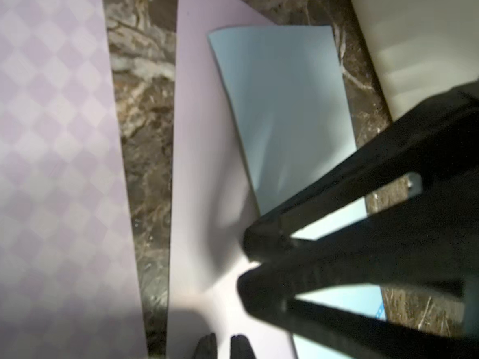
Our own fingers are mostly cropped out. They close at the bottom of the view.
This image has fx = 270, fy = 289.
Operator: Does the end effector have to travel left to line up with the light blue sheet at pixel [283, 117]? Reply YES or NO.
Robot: NO.
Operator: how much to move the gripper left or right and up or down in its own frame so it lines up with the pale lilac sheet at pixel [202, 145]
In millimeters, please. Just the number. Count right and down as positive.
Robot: (-6, -57)
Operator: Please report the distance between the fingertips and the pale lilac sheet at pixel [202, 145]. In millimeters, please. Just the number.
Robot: 67
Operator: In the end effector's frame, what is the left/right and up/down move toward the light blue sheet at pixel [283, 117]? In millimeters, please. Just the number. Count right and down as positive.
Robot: (31, -59)
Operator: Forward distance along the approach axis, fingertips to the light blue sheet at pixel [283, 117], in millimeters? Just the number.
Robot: 68
